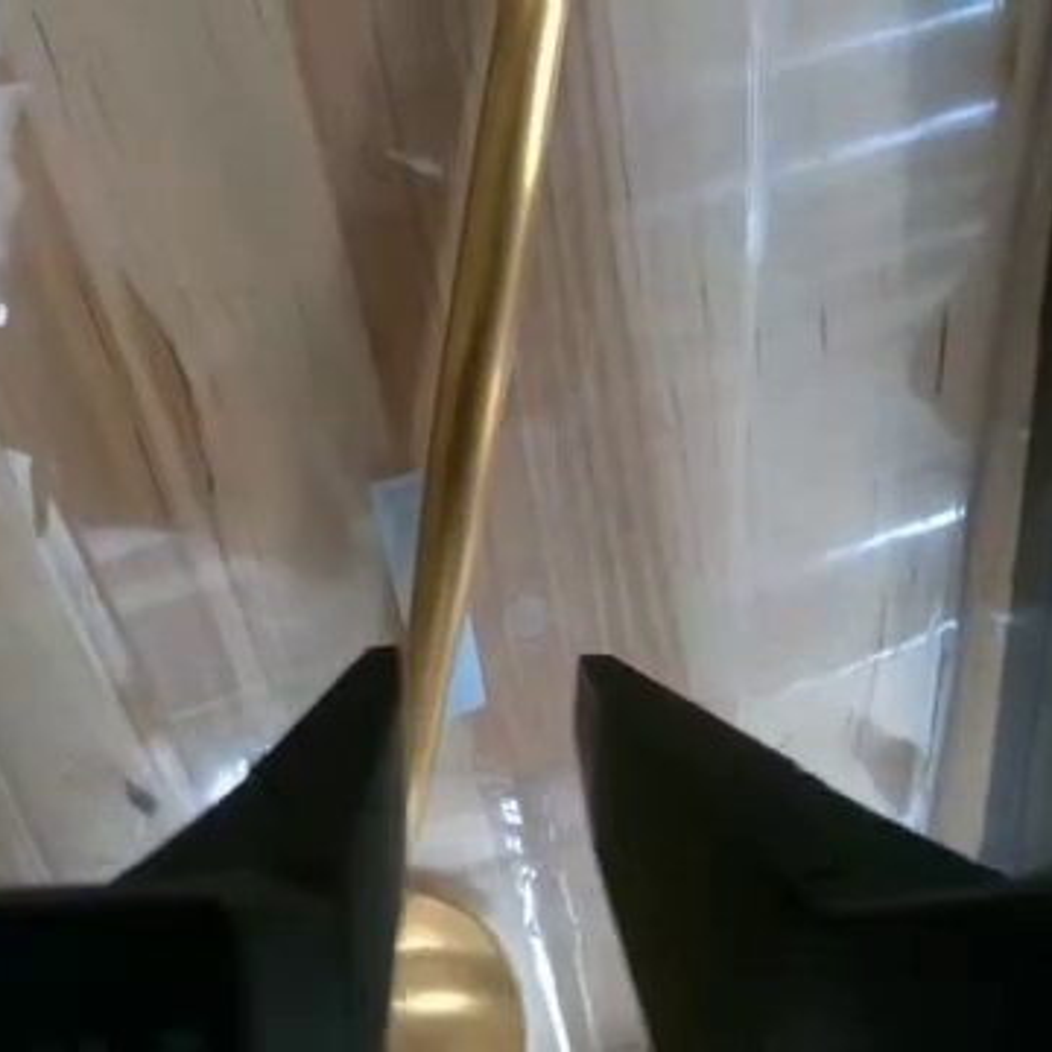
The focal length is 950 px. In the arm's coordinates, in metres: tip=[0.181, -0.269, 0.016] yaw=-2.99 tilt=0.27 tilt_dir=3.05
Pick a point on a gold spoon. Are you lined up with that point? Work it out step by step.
Gold spoon: at (454, 980)
Where the gripper would land: (473, 614)
Offset right in the picture ≈ 0.001 m
Offset up in the picture ≈ -0.077 m
Picture right, in the arm's axes = (cos(yaw), sin(yaw)) = (cos(-2.99), sin(-2.99)) = (-0.989, -0.151)
Picture up, in the arm's axes = (-sin(yaw), cos(yaw)) = (0.151, -0.989)
Move = offset right × picture right + offset up × picture up = 0.001 × (-0.989, -0.151) + (-0.077) × (0.151, -0.989) = (-0.013, 0.076) m
Target = tip + move = (0.181, -0.269) + (-0.013, 0.076) = (0.168, -0.193) m
Length of the move = √((-0.013)² + 0.076²) = 0.077 m
Lined up (within 0.02 m)? 0.077 ≥ 0.02, so no
